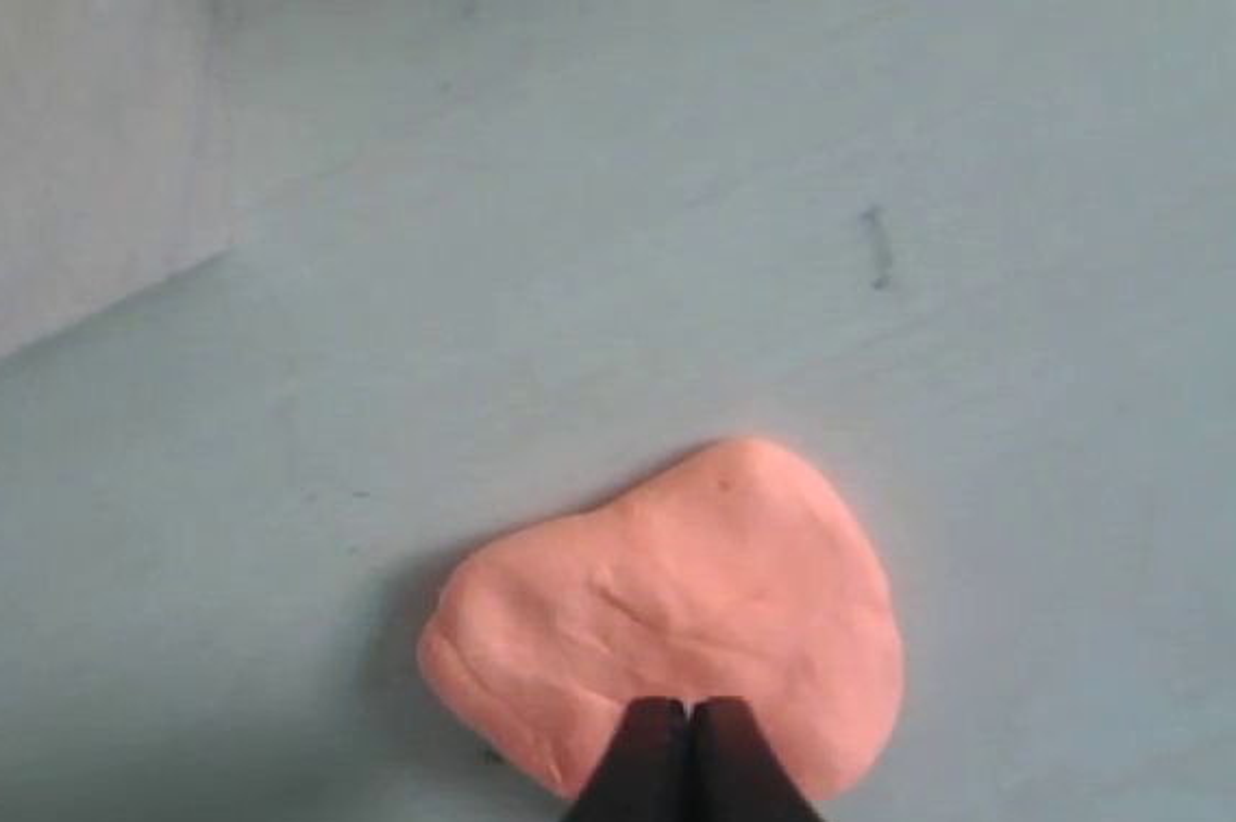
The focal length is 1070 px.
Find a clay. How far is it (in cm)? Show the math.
Location: (730, 577)
Opposite edges: (493, 743), (883, 570)
Size in pixels = sqrt((883 - 493)^2 + (743 - 570)^2) = 427 px
True size ≈ 5.9 cm
Depth = focal length * true size / size in pixels = 1070 * 5.9 / 427 = 14.8 cm
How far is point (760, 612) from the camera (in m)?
0.142
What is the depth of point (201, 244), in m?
0.127
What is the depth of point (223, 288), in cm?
13.7
